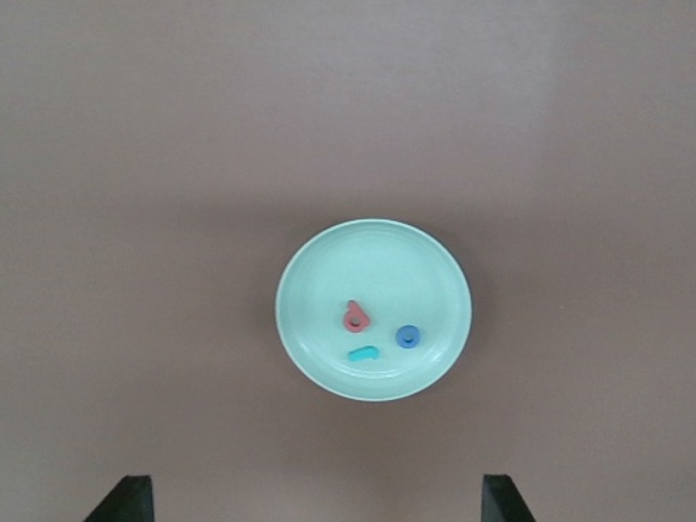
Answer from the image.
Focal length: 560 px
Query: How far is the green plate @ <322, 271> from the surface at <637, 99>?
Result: ~345 mm
